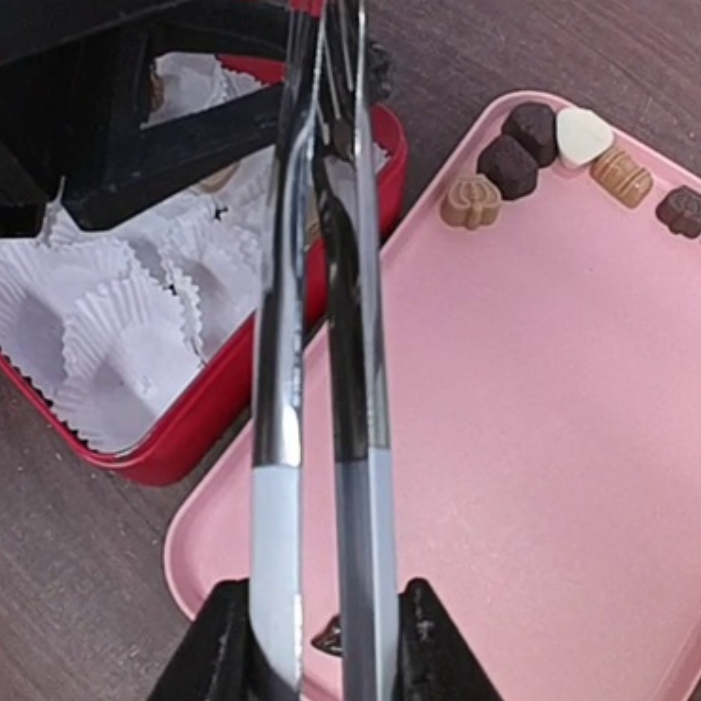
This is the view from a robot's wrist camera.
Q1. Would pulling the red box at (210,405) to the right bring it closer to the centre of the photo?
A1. yes

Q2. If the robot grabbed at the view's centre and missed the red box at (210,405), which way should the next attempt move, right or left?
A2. left

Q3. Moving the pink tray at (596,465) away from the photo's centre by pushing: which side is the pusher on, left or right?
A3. left

